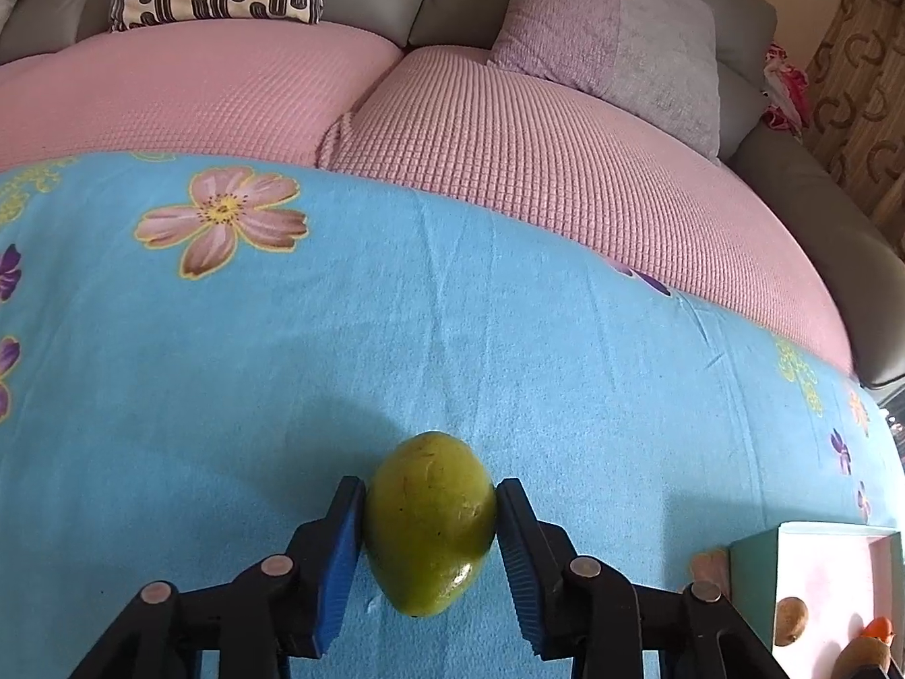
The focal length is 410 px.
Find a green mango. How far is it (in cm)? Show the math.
Pixel: (431, 504)
Edges: (363, 524), (494, 524)
Apparent size = 494 - 363 = 131 px
Physical size ~ 3.4 cm
Depth = focal length * physical size / apparent size = 410 * 3.4 / 131 = 10.6 cm
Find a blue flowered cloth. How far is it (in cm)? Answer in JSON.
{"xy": [139, 367], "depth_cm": 12.4}
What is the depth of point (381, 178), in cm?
26.2
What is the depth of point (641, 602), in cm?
6.6
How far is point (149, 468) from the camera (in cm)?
11.0
